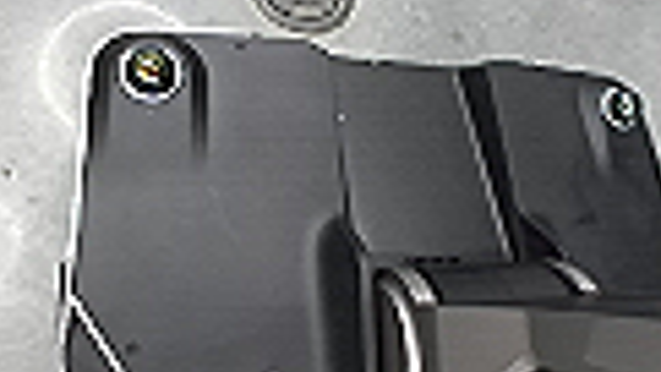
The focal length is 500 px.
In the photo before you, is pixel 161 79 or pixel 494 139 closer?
pixel 161 79

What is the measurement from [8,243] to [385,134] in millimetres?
540

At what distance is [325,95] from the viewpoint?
19.36 inches

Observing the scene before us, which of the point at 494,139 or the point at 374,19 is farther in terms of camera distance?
the point at 374,19

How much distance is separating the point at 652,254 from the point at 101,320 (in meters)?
0.572

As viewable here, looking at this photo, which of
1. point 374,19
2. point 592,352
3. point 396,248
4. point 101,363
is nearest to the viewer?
point 592,352

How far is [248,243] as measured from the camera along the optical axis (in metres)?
0.426

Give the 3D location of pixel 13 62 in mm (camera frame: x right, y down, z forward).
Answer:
(-461, -180, 732)

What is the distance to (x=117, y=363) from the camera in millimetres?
381

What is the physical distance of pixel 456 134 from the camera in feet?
1.877

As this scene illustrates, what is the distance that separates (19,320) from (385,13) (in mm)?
736

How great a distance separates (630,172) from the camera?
0.583 meters

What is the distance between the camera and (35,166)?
71.3cm

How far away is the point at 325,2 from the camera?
0.885 m

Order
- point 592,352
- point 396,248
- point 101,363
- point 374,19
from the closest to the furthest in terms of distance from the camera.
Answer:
point 592,352 < point 101,363 < point 396,248 < point 374,19

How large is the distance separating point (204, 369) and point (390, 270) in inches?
6.44

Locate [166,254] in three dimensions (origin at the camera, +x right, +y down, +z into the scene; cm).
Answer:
(-13.4, 5.6, 41.2)

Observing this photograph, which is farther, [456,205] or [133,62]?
[456,205]

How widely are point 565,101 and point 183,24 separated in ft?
1.912

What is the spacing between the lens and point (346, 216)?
1.508 ft

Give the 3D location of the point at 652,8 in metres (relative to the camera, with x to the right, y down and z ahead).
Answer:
(0.724, -0.400, 1.085)

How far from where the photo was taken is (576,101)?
0.593m

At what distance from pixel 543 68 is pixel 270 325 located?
44.8 centimetres
